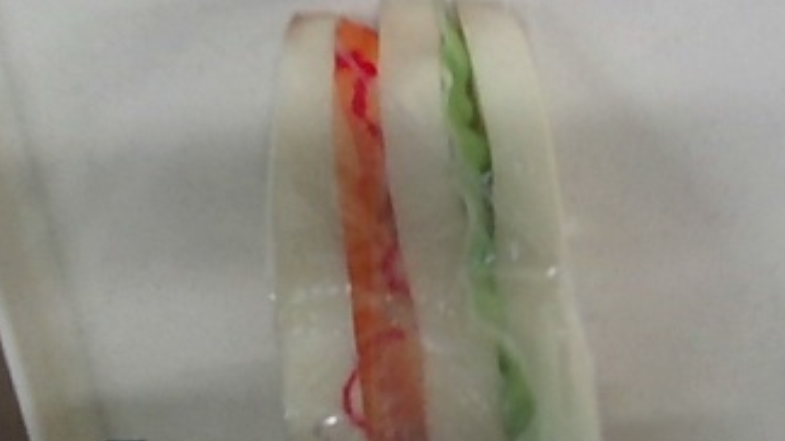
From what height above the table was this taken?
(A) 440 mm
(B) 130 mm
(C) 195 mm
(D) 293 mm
(C) 195 mm
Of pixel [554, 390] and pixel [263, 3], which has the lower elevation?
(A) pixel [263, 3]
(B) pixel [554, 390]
(A) pixel [263, 3]
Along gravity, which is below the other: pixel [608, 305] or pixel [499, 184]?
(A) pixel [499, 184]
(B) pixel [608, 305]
(B) pixel [608, 305]
